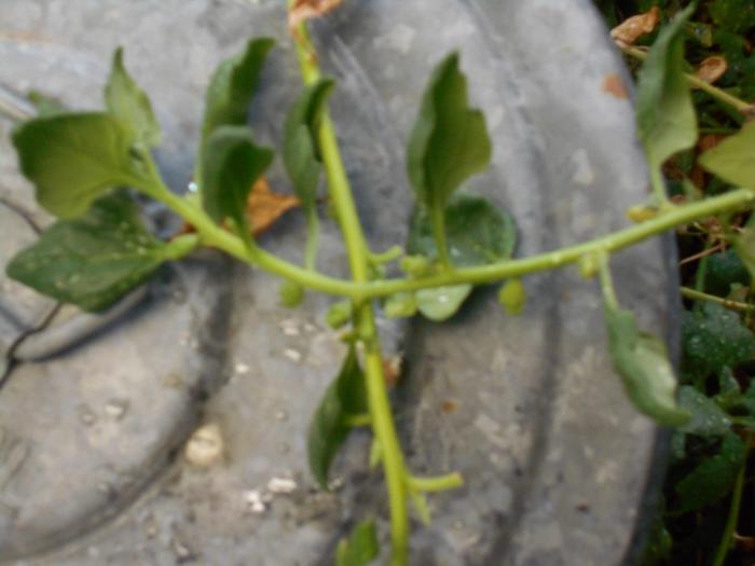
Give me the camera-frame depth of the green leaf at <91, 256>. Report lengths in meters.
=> Roughly 0.604 meters from the viewpoint.
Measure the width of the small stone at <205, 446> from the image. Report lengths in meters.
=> Approximately 0.014 meters.
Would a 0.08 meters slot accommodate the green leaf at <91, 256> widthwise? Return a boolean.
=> True
